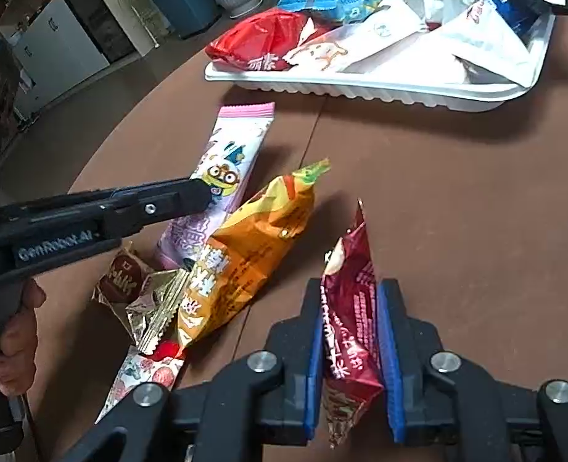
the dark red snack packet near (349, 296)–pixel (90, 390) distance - 7 inches.
